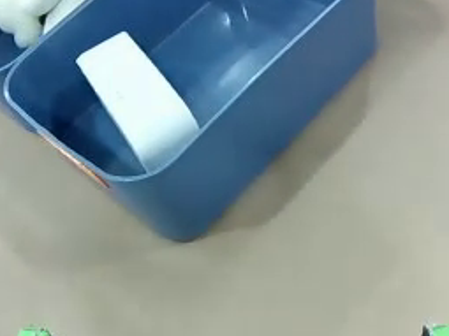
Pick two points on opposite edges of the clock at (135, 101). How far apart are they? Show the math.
Physical span ~ 4.9 cm
Edges: (111, 117), (167, 81)
Span in pixels = sqrt((167 - 111)**2 + (117 - 81)**2) = 67 px
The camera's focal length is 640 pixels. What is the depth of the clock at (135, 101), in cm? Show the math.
Depth = focal length * physical span / span in pixels = 640 * 4.9 / 67 = 46.8 cm
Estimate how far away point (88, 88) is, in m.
0.571
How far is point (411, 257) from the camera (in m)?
0.421
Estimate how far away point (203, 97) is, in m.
0.553
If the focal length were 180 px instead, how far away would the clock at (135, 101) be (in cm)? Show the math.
Depth = focal length * physical span / span in pixels = 180 * 4.9 / 67 = 13.2 cm
